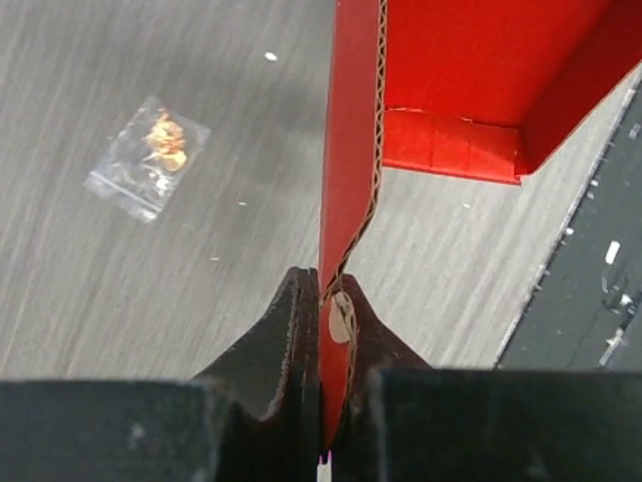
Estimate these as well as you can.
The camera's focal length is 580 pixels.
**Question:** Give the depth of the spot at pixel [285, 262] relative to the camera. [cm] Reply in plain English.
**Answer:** Its depth is about 32.5 cm.

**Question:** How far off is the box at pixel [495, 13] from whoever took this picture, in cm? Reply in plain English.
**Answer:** Maybe 16.8 cm.

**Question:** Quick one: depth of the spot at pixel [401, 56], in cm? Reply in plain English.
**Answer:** 19.7 cm.

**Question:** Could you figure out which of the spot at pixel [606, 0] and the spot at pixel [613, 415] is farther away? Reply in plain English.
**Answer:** the spot at pixel [606, 0]

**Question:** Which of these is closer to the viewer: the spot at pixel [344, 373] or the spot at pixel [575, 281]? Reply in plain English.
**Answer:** The spot at pixel [344, 373] is the nearer one.

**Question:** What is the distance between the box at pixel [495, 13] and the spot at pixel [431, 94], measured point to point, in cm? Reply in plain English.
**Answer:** About 5.2 cm, straight-line.

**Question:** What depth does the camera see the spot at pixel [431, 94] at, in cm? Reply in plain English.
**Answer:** Around 21.7 cm.

